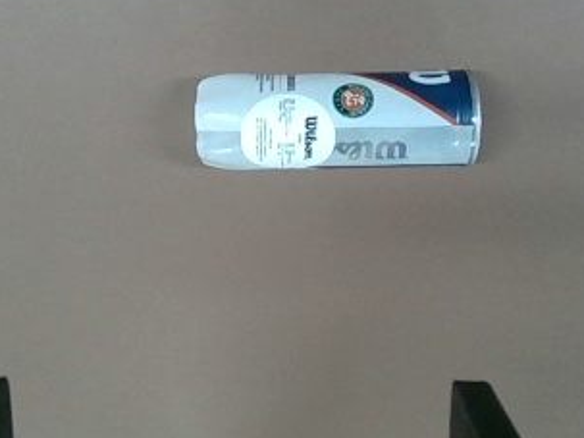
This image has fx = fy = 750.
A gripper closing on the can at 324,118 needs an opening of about 7.0 cm.
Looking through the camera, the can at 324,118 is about 55.8 cm away.
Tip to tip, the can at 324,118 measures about 21.5 cm.
